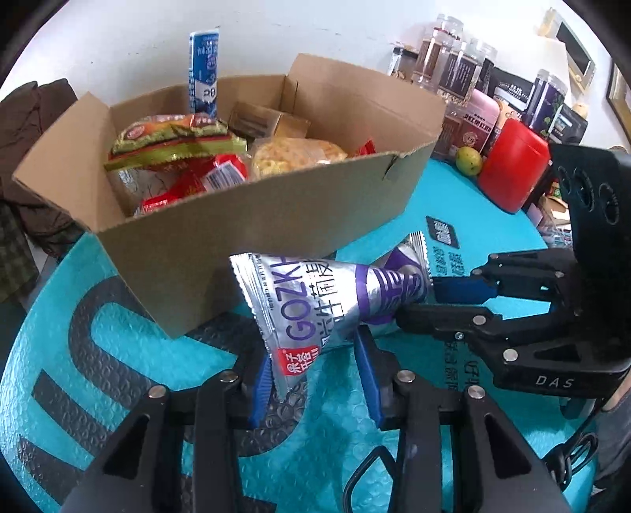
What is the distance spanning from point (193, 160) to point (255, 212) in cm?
7.2

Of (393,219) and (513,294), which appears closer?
(513,294)

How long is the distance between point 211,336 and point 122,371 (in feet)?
0.206

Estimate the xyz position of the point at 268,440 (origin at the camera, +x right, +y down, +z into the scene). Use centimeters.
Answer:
(-2.3, 8.6, 9.6)

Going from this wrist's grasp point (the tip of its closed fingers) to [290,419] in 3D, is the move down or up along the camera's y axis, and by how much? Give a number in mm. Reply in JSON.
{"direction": "down", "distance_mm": 43}

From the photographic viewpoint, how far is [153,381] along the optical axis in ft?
0.330

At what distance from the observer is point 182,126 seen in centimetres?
10.2

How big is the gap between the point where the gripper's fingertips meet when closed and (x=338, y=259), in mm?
63

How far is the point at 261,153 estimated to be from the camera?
7.32 inches

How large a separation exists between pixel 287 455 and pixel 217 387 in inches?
2.44

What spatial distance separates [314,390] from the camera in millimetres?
118

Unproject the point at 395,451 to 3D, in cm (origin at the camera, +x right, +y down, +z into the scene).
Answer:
(4.5, 10.2, 10.0)

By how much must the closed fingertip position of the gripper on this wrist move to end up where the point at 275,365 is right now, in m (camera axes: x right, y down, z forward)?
(-0.015, 0.005, -0.039)

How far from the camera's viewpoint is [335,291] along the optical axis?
10.0cm

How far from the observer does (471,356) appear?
0.470 ft

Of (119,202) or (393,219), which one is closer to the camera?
(119,202)

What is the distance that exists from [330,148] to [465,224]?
0.183 metres

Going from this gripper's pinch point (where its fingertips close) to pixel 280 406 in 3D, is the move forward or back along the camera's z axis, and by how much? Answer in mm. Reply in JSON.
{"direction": "back", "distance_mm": 21}

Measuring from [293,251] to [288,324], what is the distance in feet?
0.166

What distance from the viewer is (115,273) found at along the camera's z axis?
0.437 ft

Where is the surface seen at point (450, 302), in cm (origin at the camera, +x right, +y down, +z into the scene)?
(8.9, 2.3, 14.0)

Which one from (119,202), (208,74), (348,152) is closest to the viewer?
(119,202)

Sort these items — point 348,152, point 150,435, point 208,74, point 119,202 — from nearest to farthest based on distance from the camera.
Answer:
point 150,435, point 119,202, point 208,74, point 348,152

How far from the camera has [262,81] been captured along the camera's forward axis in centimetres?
24.2

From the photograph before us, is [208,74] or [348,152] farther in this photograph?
[348,152]

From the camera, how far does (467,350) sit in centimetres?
14.6

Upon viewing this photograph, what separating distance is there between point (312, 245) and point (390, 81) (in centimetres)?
18.4
